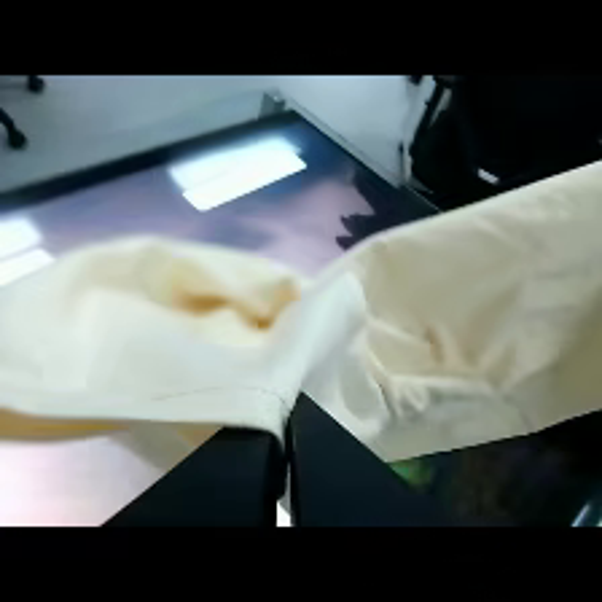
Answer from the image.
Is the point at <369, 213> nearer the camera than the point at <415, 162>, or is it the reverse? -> The point at <369, 213> is closest.
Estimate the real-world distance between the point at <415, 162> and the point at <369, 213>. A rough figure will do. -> Roughly 77cm in a straight line.
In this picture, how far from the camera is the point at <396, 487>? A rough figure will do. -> Close to 12cm.
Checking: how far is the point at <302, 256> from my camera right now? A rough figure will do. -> The depth is 106cm.
